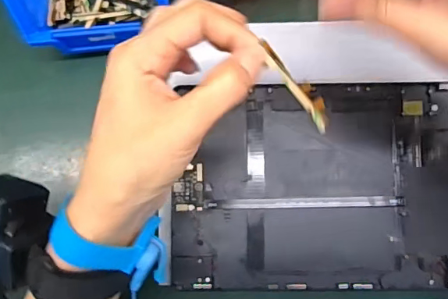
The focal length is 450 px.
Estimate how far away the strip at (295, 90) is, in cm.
23.1
